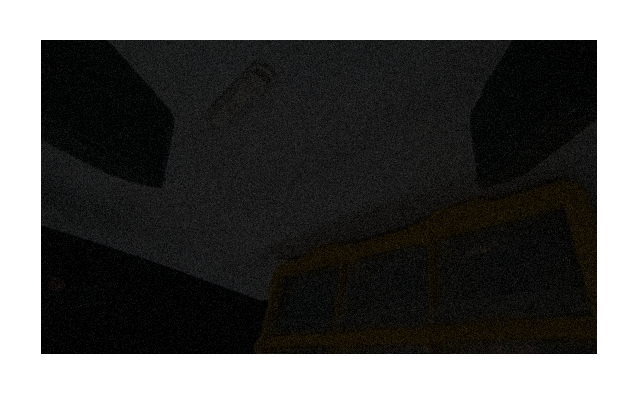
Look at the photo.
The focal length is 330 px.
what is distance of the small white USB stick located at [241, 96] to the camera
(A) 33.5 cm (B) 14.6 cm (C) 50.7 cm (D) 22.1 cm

(D) 22.1 cm

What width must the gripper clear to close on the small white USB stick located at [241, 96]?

1.7 cm

